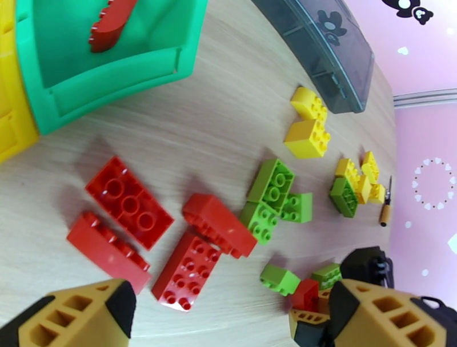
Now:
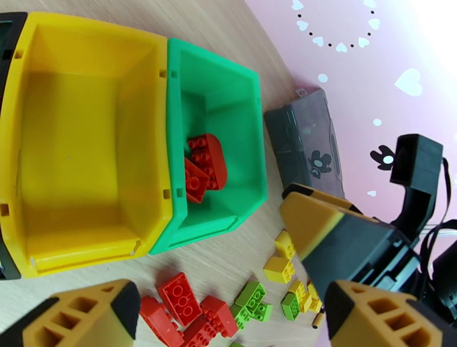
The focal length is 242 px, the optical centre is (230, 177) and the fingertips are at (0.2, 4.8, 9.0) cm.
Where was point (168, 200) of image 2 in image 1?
[8, 33]
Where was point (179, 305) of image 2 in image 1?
[126, 213]
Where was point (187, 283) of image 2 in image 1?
[129, 173]
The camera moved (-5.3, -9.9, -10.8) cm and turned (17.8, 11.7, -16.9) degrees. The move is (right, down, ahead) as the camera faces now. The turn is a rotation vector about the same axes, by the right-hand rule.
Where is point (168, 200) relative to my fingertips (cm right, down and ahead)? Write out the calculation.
In image 1: (8, 33)
Lens distortion: too large to triangulate
Depth ≈ 16.4 cm
Right of the camera = (x - centre x) * depth / focal length = (168 - 230) * 16.4 / 242 = -4.2 cm
Down from the camera = (y - centre y) * depth / focal length = (200 - 177) * 16.4 / 242 = 1.6 cm
Offset = (right, down, depth) - fingertips = (-4.2, 1.6, 16.4) - (0.2, 4.8, 9.0) = (-4.4, -3.2, 7.4) cm
Between the fingers? no
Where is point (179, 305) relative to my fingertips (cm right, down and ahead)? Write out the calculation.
In image 1: (126, 213)
Lens distortion: small
Corrected for the turn = (126, 213) rotated by (-17.8, -11.7, 16.9) degrees = (28, 257)
Parallax in x = 28 - 179 = -151 px
Pixels from centre = 28 - 230 = -202 px
Depth = (focal length * move right - pixels from centre * move ahead) / parallax = (242 * (-5.3) - (-202) * (-10.8)) / (-151) = (-1282.6 - 2181.6) / (-151) = -3464.2 / (-151) = 22.9 cm
Right of the camera ≈ -5.5 cm
Down from the camera ≈ 13.9 cm
Offset = (right, down, depth) - fingertips = (-5.5, 13.9, 22.9) - (0.2, 4.8, 9.0) = (-5.7, 9.1, 13.9) cm
Between the fingers? no
